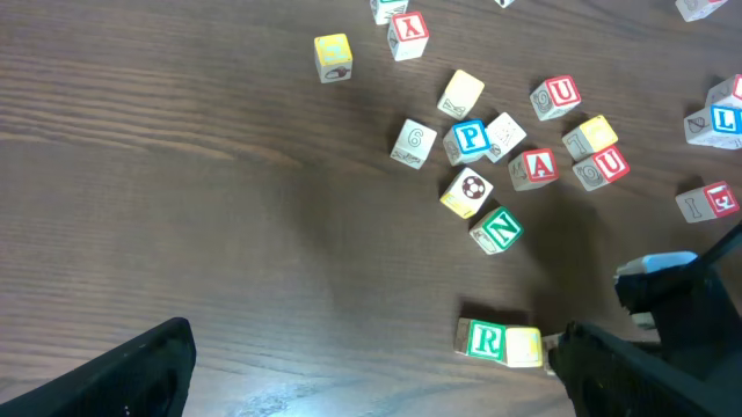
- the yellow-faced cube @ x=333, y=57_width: 3.4 centimetres
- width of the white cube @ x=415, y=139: 3.0 centimetres
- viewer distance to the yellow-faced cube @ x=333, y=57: 34.0 centimetres
